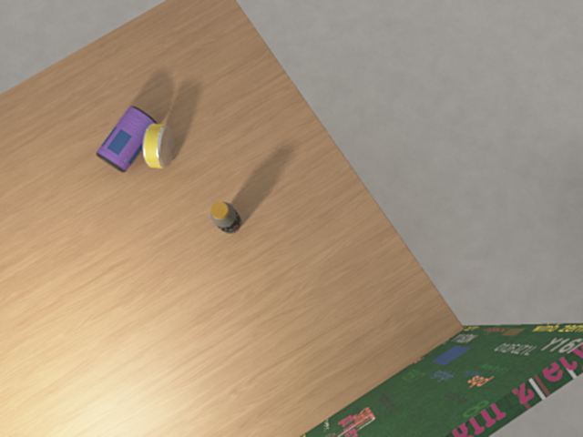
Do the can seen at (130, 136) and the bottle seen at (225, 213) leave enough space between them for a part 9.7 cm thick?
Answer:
yep
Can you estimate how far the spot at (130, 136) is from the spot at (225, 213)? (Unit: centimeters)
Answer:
about 26.6 cm
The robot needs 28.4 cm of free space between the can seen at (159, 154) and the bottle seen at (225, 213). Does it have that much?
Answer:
nope
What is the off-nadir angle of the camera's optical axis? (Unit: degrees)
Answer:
about 14°
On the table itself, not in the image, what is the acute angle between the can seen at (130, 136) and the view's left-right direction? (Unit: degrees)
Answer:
about 58°
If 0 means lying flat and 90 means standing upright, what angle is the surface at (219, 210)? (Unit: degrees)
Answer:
about 0°
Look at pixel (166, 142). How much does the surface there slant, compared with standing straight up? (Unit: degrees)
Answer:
about 0°
